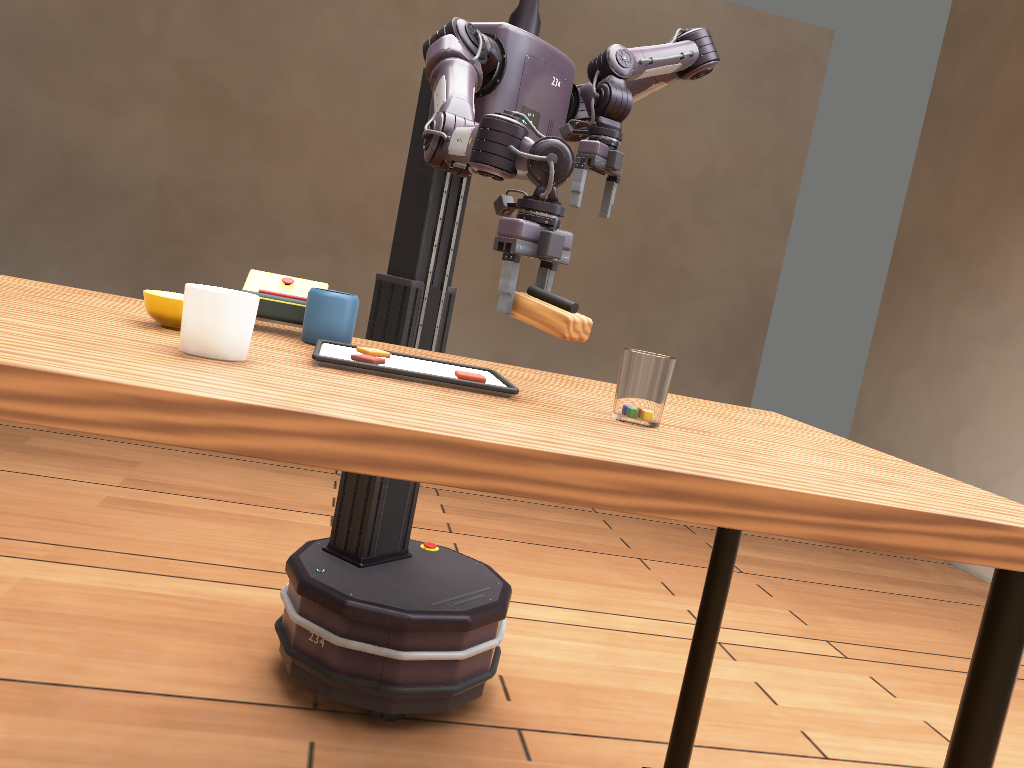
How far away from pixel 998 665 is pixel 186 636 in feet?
5.647

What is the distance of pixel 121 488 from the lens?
10.205 ft

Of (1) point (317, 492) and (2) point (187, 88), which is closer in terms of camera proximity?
(1) point (317, 492)

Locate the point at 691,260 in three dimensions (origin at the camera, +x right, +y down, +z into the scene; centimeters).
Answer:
(139.4, -95.9, 691.9)

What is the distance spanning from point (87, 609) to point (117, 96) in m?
4.946

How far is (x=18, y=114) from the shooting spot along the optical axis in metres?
5.973

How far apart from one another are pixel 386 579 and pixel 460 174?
3.061ft

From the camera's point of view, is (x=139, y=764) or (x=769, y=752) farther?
(x=769, y=752)

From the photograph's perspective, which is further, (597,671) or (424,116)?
(597,671)

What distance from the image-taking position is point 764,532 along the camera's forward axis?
2.973 feet

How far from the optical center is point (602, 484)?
34.21 inches

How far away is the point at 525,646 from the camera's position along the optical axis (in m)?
2.421

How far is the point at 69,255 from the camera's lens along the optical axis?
6.149m

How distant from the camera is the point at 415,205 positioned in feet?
6.470

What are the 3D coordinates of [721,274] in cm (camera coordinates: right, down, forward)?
(164.1, -85.8, 697.7)

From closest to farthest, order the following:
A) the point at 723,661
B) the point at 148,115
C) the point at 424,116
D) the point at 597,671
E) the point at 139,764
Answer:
the point at 139,764 < the point at 424,116 < the point at 597,671 < the point at 723,661 < the point at 148,115

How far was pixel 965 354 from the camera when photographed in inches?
183.92

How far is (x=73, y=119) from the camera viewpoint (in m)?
6.034

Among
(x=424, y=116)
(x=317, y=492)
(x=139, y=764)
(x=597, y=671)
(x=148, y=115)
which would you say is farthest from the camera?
(x=148, y=115)

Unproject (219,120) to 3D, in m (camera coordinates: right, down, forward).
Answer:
(-2.034, -1.832, 6.193)

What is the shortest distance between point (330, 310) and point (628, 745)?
1233 mm

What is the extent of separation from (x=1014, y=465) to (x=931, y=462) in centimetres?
58.9

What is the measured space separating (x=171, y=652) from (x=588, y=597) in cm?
137.6
